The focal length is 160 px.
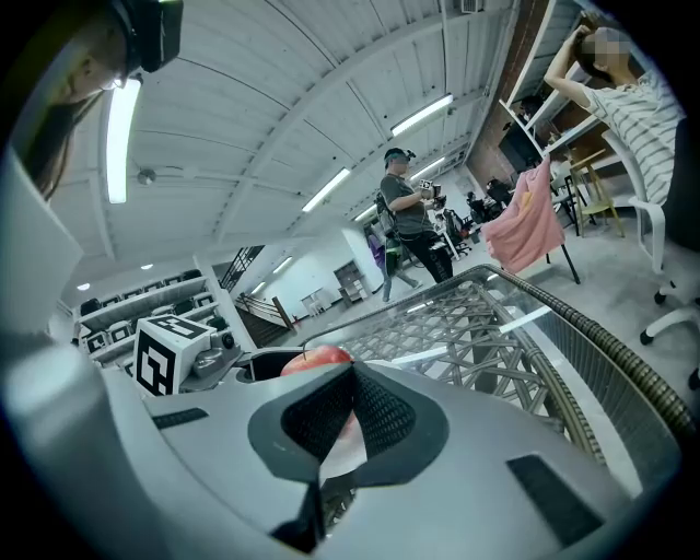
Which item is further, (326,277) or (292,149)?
(326,277)

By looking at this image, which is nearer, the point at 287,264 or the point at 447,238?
the point at 447,238

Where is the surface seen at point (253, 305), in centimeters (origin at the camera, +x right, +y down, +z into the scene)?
(-346.5, 89.0, 517.9)

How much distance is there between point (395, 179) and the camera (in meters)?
1.262

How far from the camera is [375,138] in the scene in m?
2.615

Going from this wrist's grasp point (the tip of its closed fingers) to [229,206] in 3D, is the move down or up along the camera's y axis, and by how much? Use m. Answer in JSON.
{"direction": "up", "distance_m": 1.285}

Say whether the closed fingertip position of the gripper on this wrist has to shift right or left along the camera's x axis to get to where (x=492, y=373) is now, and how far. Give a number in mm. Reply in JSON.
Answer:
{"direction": "right", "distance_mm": 135}

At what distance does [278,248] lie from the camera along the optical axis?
4499 millimetres

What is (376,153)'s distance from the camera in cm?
300.3

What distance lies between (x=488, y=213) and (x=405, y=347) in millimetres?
5931

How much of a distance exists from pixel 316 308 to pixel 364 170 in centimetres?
407.1

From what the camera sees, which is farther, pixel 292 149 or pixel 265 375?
pixel 292 149

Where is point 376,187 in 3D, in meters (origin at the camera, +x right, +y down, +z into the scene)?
(0.725, -2.818, 4.595)

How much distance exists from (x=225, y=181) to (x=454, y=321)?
3.015 metres

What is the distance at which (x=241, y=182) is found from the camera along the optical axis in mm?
1984

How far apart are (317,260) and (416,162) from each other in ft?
13.952

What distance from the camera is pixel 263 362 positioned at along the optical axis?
0.554 feet

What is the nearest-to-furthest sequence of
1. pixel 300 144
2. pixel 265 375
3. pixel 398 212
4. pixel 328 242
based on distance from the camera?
1. pixel 265 375
2. pixel 398 212
3. pixel 300 144
4. pixel 328 242

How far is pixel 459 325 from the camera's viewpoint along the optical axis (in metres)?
0.207

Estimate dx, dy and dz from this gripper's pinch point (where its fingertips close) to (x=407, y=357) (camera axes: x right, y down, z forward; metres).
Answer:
(0.085, 0.057, 0.109)

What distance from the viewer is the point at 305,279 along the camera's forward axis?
500.5cm

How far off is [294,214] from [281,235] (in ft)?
2.310

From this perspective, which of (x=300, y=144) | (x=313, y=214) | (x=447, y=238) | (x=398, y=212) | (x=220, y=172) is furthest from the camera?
(x=313, y=214)

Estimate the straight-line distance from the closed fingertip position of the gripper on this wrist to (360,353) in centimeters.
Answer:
22.5

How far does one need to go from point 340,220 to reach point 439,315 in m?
4.877

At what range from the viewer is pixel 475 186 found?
456.0cm

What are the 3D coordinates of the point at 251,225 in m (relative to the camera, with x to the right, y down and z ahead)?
(-2.298, -1.225, 3.270)
